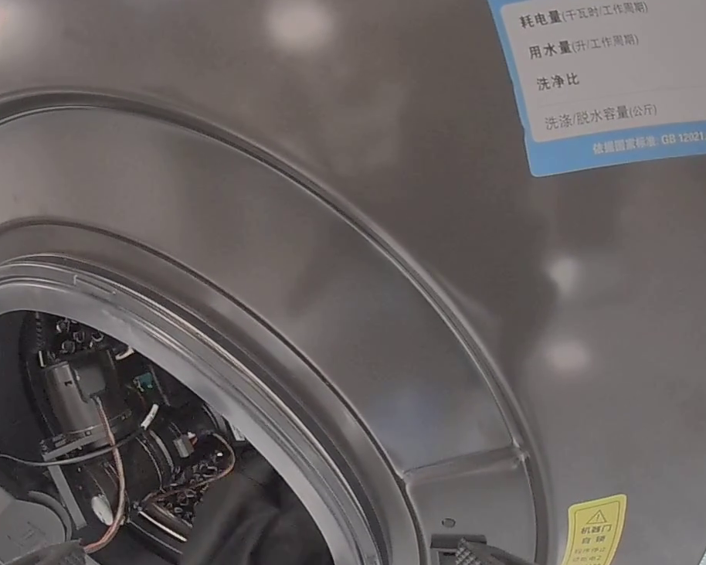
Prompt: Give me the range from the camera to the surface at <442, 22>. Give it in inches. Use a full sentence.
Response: The surface at <442, 22> is at a depth of 3.1 inches.

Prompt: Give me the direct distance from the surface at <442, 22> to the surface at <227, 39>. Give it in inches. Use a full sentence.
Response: The 3D distance between the surface at <442, 22> and the surface at <227, 39> comes to 1.9 inches.

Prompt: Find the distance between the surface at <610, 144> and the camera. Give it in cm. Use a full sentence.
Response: The distance between the lens and the surface at <610, 144> is 8.0 centimetres.

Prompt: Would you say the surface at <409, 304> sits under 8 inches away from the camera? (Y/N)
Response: Y

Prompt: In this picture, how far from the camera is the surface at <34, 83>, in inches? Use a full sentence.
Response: Looking through the camera, the surface at <34, 83> is about 3.9 inches away.

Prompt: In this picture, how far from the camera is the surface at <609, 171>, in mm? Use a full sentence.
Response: In camera coordinates, the surface at <609, 171> has a depth of 82 millimetres.

